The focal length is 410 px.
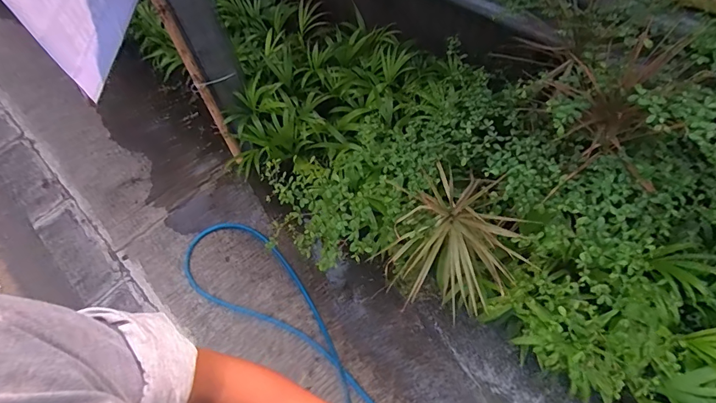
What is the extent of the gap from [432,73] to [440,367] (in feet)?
3.629

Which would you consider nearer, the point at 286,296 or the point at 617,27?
the point at 617,27

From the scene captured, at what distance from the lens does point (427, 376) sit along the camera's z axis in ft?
4.495

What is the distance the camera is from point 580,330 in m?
0.881

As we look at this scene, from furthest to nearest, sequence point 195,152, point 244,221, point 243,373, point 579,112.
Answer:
point 195,152
point 244,221
point 579,112
point 243,373

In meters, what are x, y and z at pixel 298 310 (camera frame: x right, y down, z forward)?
(-0.224, 0.410, 1.535)

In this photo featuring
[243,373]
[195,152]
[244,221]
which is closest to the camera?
[243,373]

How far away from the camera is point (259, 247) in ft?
5.399

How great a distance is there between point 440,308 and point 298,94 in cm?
98.0

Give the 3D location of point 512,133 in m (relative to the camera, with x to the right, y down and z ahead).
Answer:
(0.447, -0.197, 1.185)

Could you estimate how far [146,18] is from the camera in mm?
1934

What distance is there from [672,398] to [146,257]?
178.1 centimetres

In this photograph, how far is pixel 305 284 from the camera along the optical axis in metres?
1.572

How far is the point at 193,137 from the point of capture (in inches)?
77.74

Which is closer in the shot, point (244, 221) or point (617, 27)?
point (617, 27)

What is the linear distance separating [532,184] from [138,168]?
1.668 m

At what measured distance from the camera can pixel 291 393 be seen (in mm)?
479

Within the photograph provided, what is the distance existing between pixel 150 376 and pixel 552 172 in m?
1.011

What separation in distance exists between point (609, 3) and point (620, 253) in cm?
64.7

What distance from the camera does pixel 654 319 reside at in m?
1.045

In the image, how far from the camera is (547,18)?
109.8cm

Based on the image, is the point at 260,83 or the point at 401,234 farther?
the point at 260,83

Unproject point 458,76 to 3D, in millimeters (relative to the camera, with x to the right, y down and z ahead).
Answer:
(307, -384, 1249)
